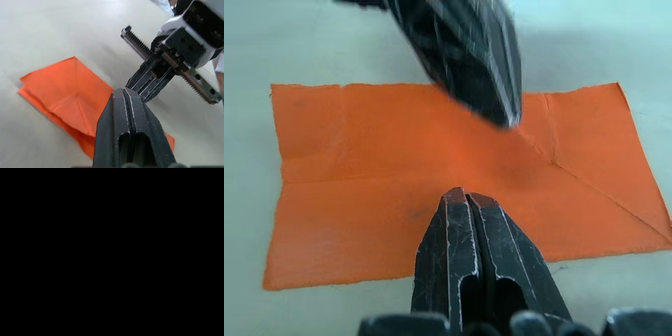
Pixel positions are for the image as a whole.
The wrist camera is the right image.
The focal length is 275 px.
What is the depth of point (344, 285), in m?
0.095
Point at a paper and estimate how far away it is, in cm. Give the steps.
Location: (357, 175)
Endpoints: (282, 187), (656, 183)
Size in the image = sqrt((656 - 282)^2 + (187 - 183)^2) = 374 px
Real size: about 16.0 cm
Depth = focal length * real size / size in the image = 275 * 16.0 / 374 = 11.8 cm
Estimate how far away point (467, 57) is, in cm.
8.5
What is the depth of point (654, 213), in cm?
11.2
